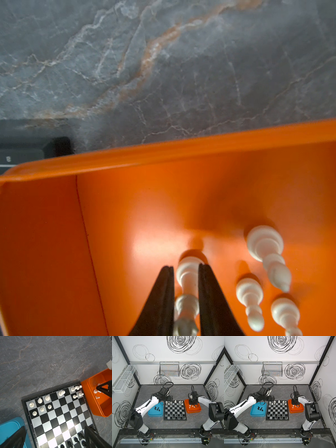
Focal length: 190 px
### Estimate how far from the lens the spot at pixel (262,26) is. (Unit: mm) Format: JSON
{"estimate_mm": 92}

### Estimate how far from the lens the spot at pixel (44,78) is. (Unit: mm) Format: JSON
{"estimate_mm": 124}

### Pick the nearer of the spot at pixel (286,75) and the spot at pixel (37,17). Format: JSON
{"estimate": "spot at pixel (286,75)"}

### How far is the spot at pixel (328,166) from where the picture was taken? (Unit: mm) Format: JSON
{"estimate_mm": 93}

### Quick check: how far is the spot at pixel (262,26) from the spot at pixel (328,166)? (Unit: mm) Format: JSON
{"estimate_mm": 77}

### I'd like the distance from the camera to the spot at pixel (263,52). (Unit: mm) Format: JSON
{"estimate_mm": 94}

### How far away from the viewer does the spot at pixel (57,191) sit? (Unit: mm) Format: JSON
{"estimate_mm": 113}

